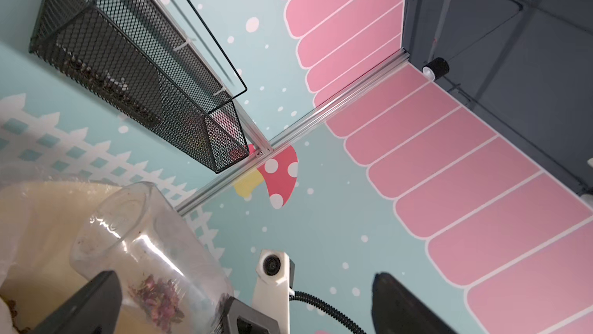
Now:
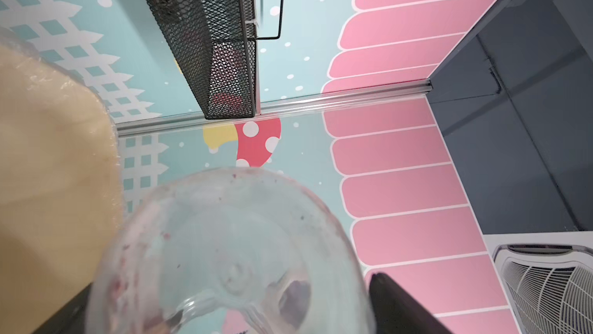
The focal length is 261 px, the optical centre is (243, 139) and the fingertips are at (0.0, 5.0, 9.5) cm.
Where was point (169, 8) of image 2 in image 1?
[150, 117]
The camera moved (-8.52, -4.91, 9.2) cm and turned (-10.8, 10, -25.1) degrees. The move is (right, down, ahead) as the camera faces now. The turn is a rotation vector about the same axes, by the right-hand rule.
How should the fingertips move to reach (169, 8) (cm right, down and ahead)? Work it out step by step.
In image 1: (150, 117)
Lens distortion: small
With the camera's turn undone = (150, 117) rotated by (10.8, -10, 25.1) degrees = (122, 10)
Shift in x = 122 - 169 = -47 px
Pixels from centre = 122 - 243 = -121 px
Depth = (focal length * move right - pixels from centre * move ahead) / shift = (261 * (-8.52) - (-121) * 9.2) / (-47) = (-2223.72 - (-1113.2)) / (-47) = -1110.52 / (-47) = 23.6 cm
Right of the camera ~ -6.6 cm
Down from the camera ~ -11.0 cm
Offset = (right, down, depth) - fingertips = (-6.6, -11.0, 23.6) - (0.0, 5.0, 9.5) = (-6.6, -16.0, 14.1) cm
Between the fingers? no
